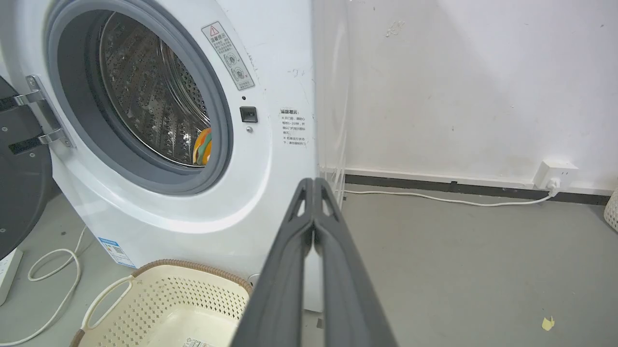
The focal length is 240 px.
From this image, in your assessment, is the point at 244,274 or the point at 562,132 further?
the point at 562,132

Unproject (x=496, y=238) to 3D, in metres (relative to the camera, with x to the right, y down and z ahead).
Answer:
(0.571, 0.202, 0.695)

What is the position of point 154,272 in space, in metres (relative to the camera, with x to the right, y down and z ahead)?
(-0.345, 0.228, 0.526)

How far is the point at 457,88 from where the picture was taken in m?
0.695

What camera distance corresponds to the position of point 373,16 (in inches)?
25.81

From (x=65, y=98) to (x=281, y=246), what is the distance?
0.547m

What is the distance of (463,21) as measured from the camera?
61.0cm

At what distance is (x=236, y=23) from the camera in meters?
0.248

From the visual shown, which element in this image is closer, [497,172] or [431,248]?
[431,248]

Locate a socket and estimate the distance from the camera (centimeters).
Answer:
[556,173], 73.4 centimeters

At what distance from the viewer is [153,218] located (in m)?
0.511

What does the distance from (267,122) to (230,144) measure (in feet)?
0.271

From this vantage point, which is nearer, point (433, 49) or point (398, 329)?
point (398, 329)

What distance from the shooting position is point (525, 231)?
70.3cm

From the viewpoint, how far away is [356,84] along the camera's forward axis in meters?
0.760

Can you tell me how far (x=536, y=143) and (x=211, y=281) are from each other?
39.84 inches

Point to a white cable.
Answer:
(53,274)

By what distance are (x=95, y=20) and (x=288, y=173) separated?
1.294ft

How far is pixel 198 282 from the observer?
53.4 centimetres
